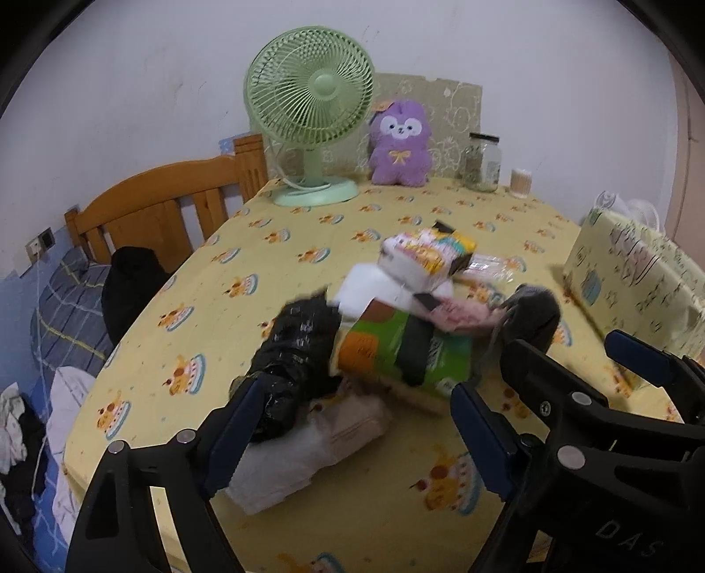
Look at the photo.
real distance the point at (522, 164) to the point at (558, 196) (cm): 18
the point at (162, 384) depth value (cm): 16
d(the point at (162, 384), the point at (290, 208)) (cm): 37
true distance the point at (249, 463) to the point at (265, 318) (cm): 13
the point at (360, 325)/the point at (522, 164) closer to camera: point at (360, 325)
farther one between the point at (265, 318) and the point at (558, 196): point at (558, 196)
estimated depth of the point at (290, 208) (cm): 45
